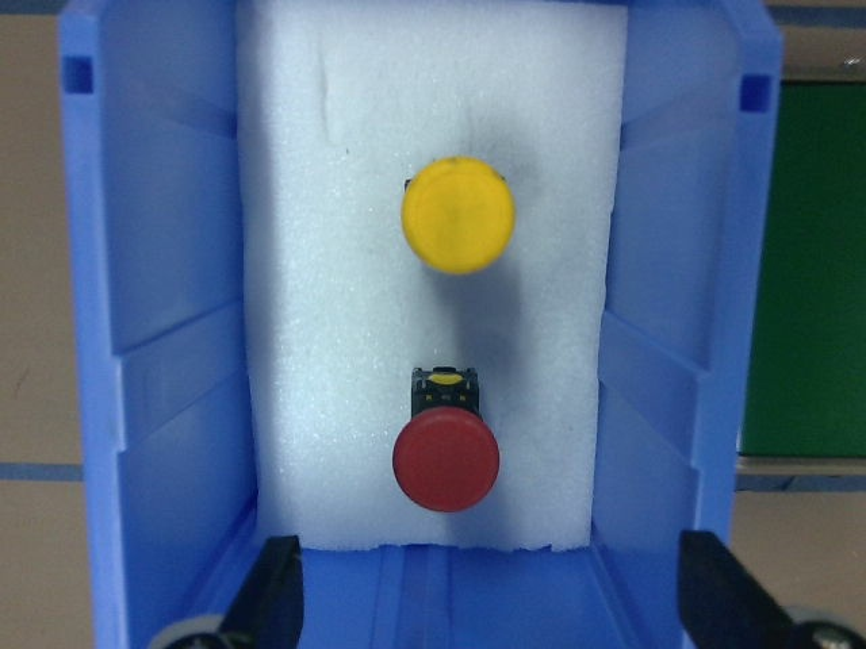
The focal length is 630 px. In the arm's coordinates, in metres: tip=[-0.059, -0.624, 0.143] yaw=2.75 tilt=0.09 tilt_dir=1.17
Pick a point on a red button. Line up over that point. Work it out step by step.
Red button: pixel (447, 452)
Spot straight below the gripper: (471, 450)
Gap right in the picture ~ -0.009 m
Gap up in the picture ~ 0.000 m
Picture right, in the arm's axes = (cos(yaw), sin(yaw)) = (cos(2.75), sin(2.75)) = (-0.924, 0.382)
Picture up, in the arm's axes = (-sin(yaw), cos(yaw)) = (-0.382, -0.924)
Move = gap right * picture right + gap up * picture up = -0.009 * (-0.924, 0.382) + 0.000 * (-0.382, -0.924) = (0.008, -0.003) m
New position = tip + move = (-0.059, -0.624) + (0.008, -0.003) = (-0.051, -0.627) m
Distance to move = sqrt(0.008**2 + (-0.003)**2) = 0.009 m
Lined up before moving (within 0.02 m)? 0.009 < 0.02, so yes
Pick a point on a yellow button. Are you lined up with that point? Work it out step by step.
Yellow button: pixel (458, 203)
Spot straight below the gripper: (471, 450)
Gap right in the picture ~ -0.005 m
Gap up in the picture ~ 0.088 m
Picture right, in the arm's axes = (cos(yaw), sin(yaw)) = (cos(2.75), sin(2.75)) = (-0.924, 0.382)
Picture up, in the arm's axes = (-sin(yaw), cos(yaw)) = (-0.382, -0.924)
Move = gap right * picture right + gap up * picture up = -0.005 * (-0.924, 0.382) + 0.088 * (-0.382, -0.924) = (-0.029, -0.083) m
New position = tip + move = (-0.059, -0.624) + (-0.029, -0.083) = (-0.088, -0.707) m
Distance to move = sqrt((-0.029)**2 + (-0.083)**2) = 0.088 m
Lined up (within 0.02 m)? 0.088 >= 0.02, so no
